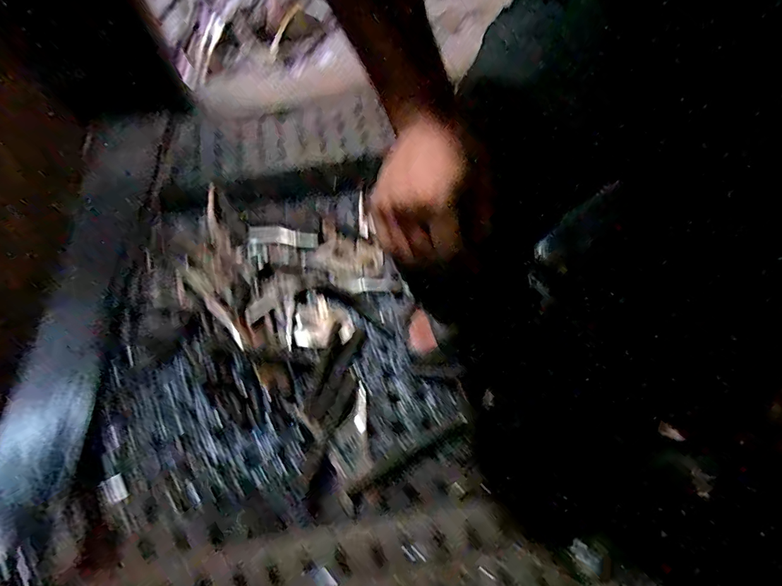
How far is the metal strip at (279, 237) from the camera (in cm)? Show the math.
Opposite edges: (248, 233), (318, 240)
Actual size ≈ 14.7 cm
Size in the image = √((318 - 248)² + (240 - 233)²) = 70 px
Focal length ≈ 430 px
Distance = focal length · actual size / size in the image = 430 · 14.7 / 70 = 90.3 cm
